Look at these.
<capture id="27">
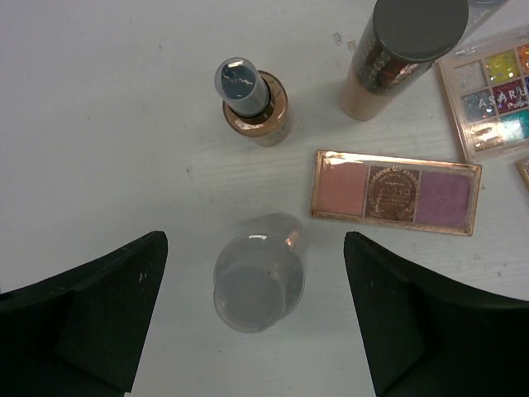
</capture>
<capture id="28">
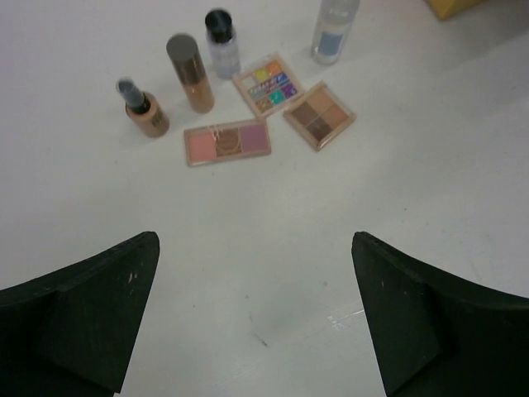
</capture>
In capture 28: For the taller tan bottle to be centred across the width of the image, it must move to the right.
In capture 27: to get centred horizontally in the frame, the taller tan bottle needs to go left.
